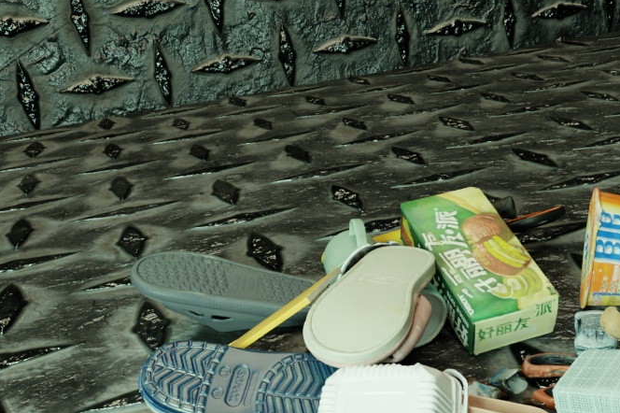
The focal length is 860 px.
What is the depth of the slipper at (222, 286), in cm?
113.3
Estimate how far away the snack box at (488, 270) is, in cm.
107.4
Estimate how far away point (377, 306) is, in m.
0.89
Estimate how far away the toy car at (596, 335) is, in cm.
99.0
